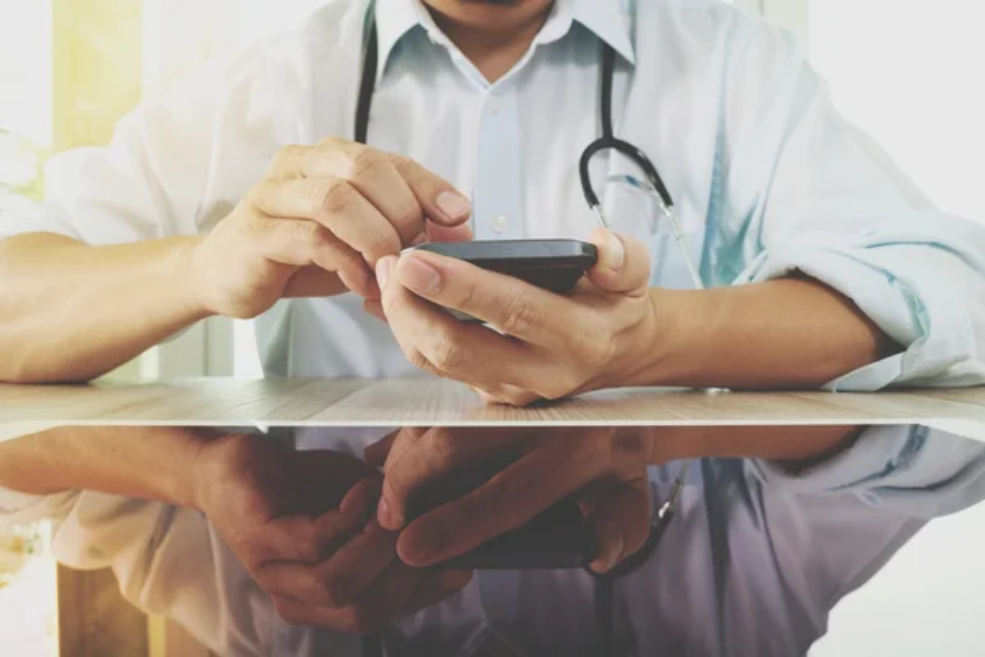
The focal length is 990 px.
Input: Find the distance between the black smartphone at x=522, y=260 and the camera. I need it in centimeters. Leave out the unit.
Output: 44.1
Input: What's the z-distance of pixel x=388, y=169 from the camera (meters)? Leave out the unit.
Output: 0.537
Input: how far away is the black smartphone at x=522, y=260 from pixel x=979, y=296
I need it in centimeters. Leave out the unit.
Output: 35.8
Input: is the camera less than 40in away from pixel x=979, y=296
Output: Yep
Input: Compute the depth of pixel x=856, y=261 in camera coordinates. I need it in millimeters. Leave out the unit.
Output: 621
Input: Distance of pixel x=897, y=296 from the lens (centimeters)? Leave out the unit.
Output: 60.4
